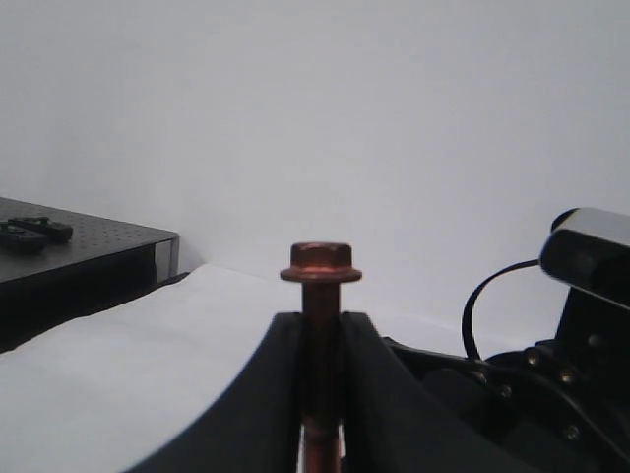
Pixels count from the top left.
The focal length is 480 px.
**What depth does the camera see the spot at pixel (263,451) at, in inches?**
I'd estimate 2.5in.

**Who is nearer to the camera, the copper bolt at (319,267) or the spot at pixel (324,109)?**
That would be the copper bolt at (319,267).

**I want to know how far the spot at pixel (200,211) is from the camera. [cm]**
84.4cm, roughly.

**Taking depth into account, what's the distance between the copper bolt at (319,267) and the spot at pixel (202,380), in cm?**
Around 42.2cm.

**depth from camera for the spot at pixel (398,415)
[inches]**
About 2.9in from the camera.

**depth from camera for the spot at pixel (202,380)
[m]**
Around 0.489m.

